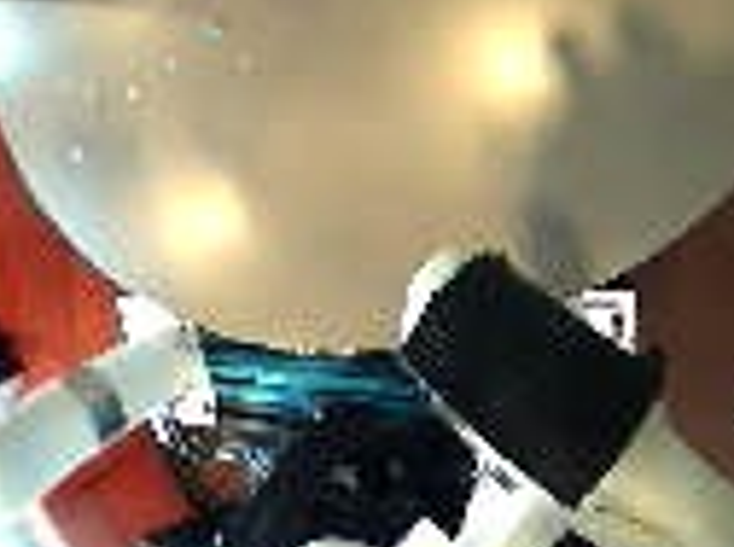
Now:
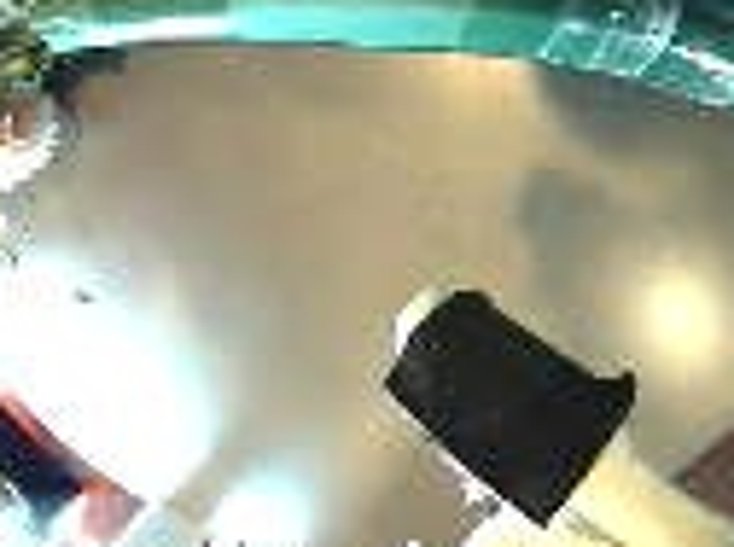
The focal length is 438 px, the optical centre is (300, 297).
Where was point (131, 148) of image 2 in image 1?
out of view
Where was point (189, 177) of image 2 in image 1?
out of view
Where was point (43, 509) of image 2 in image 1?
out of view
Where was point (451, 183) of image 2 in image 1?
out of view
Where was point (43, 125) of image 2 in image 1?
out of view
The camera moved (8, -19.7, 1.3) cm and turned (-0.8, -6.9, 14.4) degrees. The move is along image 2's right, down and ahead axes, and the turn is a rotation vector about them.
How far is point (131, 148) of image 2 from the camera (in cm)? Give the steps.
In image 1: out of view, so can't triangulate
Estimated depth: about 20.6 cm
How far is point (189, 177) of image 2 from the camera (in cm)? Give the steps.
In image 1: out of view, so can't triangulate
Estimated depth: about 19.7 cm
